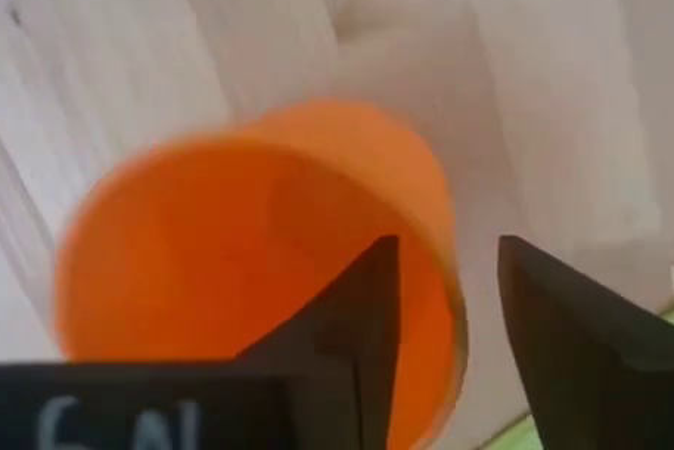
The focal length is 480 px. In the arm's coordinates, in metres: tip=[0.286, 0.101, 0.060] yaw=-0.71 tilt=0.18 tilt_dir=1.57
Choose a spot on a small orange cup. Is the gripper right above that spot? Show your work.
Small orange cup: pixel (226, 223)
Spot straight below the gripper: (458, 192)
Gap right in the image ≈ -0.073 m
Gap up in the image ≈ -0.005 m
Image right, in the arm's axes = (cos(yaw), sin(yaw)) = (cos(-0.71), sin(-0.71)) = (0.758, -0.652)
Image up, in the arm's axes = (-sin(yaw), cos(yaw)) = (0.652, 0.758)
Move = gap right · image right + gap up · image up = -0.073 · (0.758, -0.652) + (-0.005) · (0.652, 0.758) = (-0.059, 0.044) m
New position = tip + move = (0.286, 0.101) + (-0.059, 0.044) = (0.227, 0.145) m
Length of the move = √((-0.059)² + 0.044²) = 0.074 m
Lined up (within 0.02 m)? 0.074 ≥ 0.02, so no
